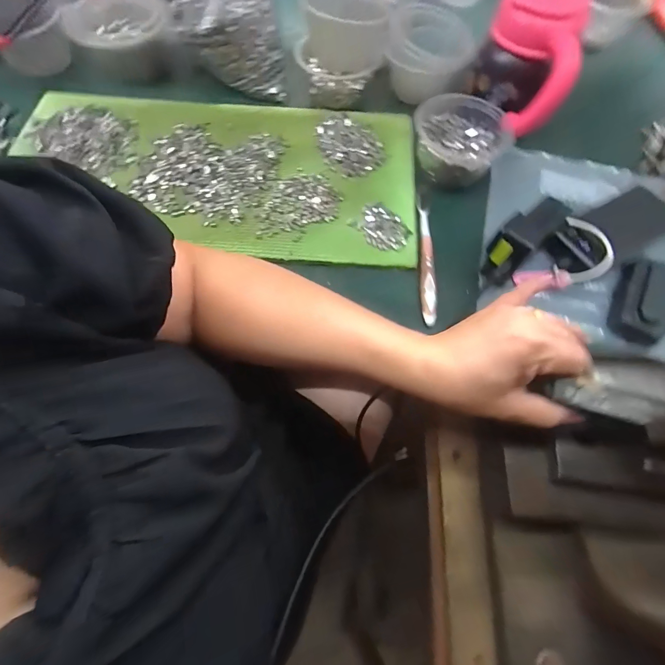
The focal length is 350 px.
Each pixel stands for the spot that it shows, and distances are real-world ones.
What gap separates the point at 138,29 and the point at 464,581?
2.579ft

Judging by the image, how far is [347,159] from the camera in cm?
45.4

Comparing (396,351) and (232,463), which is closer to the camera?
(232,463)

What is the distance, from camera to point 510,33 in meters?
0.418

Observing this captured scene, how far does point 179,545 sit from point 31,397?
95mm

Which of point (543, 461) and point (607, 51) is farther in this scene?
point (607, 51)

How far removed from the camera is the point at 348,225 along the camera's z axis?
416mm

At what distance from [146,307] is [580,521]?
340 mm

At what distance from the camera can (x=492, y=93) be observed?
46.3 centimetres

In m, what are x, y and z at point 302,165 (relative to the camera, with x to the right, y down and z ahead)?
(-0.039, -0.219, 0.455)

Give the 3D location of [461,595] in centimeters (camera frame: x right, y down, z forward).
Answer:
(10.6, 21.5, 28.4)

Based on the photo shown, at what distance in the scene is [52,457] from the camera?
0.150 metres

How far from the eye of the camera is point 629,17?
56.5cm

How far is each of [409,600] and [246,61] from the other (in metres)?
1.067

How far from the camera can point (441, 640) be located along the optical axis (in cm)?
27.7

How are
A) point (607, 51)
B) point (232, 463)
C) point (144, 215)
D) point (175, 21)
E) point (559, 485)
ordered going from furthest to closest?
point (607, 51), point (175, 21), point (559, 485), point (144, 215), point (232, 463)

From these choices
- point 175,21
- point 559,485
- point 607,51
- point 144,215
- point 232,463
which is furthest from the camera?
point 607,51

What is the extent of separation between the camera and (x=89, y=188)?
21.8 cm

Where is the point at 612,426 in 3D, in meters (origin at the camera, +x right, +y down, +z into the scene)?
(0.216, 0.073, 0.268)

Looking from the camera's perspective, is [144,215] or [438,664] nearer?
[144,215]

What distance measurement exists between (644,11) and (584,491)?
76.1cm

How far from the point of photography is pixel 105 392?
17.9 cm

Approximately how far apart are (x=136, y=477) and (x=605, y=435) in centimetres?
32.0
